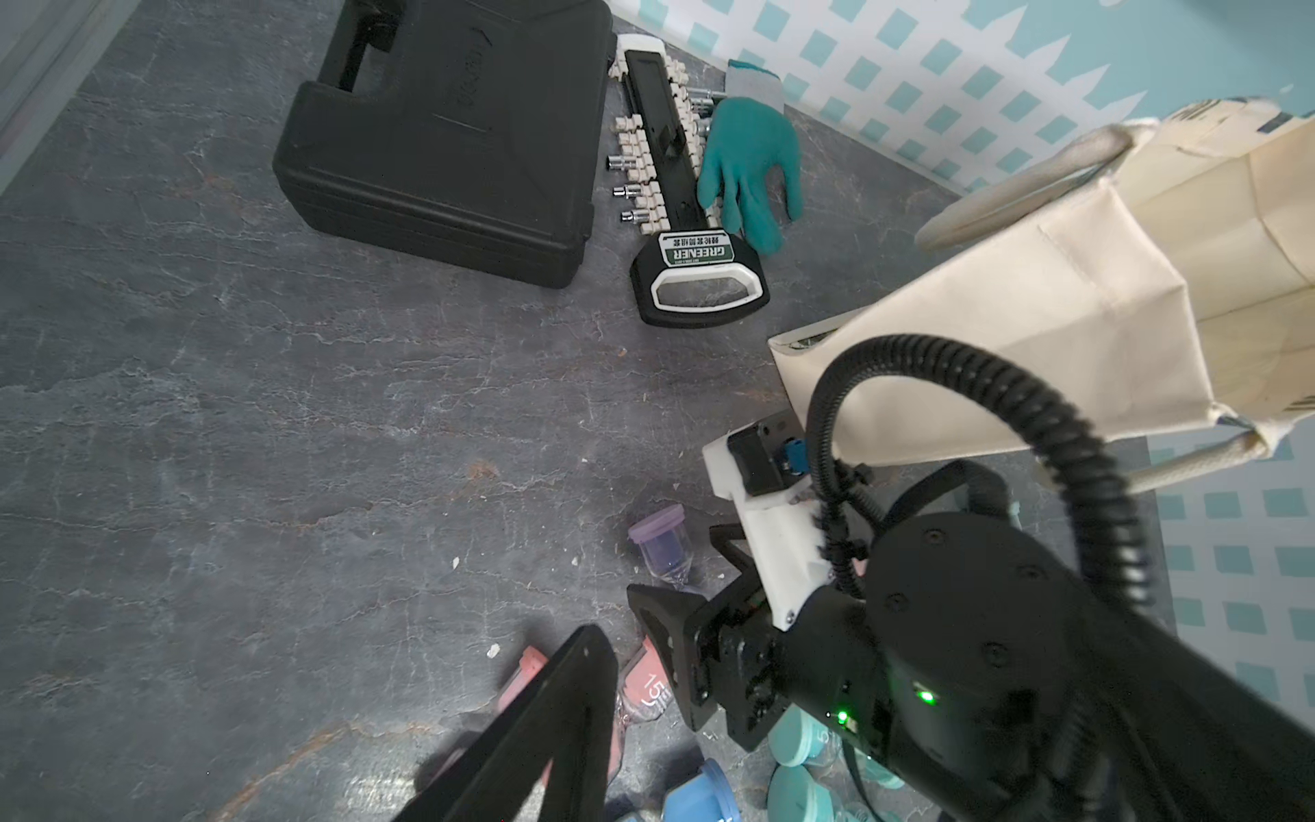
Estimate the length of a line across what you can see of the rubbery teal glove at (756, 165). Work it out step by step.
Actual size ≈ 11.4 cm
Edges: (741, 228), (771, 107)
Size in pixels = √((771 - 741)² + (228 - 107)²) = 125 px
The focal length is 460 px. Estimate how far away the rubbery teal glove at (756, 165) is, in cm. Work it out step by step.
Depth = focal length × actual size / size in pixels = 460 × 11.4 / 125 = 42.0 cm
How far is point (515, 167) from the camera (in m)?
0.319
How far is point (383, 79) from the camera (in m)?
0.274
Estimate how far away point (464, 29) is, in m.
0.312
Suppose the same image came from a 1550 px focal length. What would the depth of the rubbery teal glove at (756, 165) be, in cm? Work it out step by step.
Depth = focal length × actual size / size in pixels = 1550 × 11.4 / 125 = 141.4 cm
